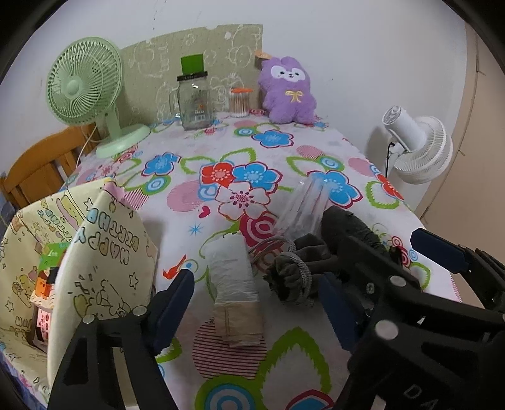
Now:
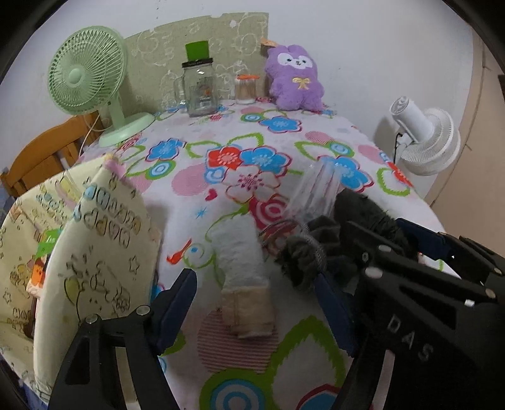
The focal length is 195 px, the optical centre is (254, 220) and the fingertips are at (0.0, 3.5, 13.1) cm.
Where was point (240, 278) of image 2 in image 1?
[231, 293]
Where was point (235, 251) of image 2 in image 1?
[227, 268]
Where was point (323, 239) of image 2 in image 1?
[308, 258]
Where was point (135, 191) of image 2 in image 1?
[133, 212]
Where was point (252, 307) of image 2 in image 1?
[242, 319]
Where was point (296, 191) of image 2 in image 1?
[285, 209]
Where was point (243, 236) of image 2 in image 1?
[234, 254]
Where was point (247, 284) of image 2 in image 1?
[237, 299]
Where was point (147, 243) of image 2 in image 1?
[145, 259]
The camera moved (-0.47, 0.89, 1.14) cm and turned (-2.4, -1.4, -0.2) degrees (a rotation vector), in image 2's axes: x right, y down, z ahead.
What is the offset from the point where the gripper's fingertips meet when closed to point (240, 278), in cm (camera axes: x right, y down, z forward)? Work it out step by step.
In image 1: (231, 293)
Lens distortion: small
With the camera's turn undone = (231, 293) rotated by (2.4, 1.4, 0.2) degrees = (236, 284)
Parallax in y = 284 - 278 = 6 px, too small to triangulate
Depth ≈ 12.9 cm
Right of the camera ≈ -0.9 cm
Down from the camera ≈ 4.0 cm
Offset = (right, down, depth) - fingertips = (-0.9, 4.0, 12.9) - (0.0, 3.5, 13.1) = (-0.9, 0.5, -0.2) cm
Is that point where the fingertips would close? yes
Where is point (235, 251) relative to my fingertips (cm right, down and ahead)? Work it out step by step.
In image 1: (227, 268)
Lens distortion: small
With the camera's turn undone = (227, 268) rotated by (2.4, 1.4, 0.2) degrees = (232, 259)
Parallax in y = 259 - 251 = 8 px, too small to triangulate
Depth ≈ 14.1 cm
Right of the camera = (x - centre x) × depth / focal length = (235 - 254) × 14.1 / 195 = -1.4 cm
Down from the camera = (y - centre y) × depth / focal length = (251 - 220) × 14.1 / 195 = 2.2 cm
Offset = (right, down, depth) - fingertips = (-1.4, 2.2, 14.1) - (0.0, 3.5, 13.1) = (-1.4, -1.3, 1.0) cm
Is that point where the fingertips would close? maybe
